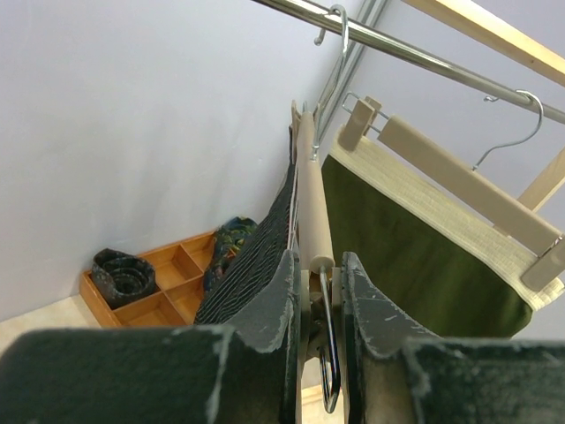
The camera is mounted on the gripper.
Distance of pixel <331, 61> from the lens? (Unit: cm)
~72.1cm
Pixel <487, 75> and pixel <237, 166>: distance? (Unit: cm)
~46.0cm
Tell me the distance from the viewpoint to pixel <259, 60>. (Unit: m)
~0.605m
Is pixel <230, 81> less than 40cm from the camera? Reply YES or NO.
NO
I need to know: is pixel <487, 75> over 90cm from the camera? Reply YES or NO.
NO
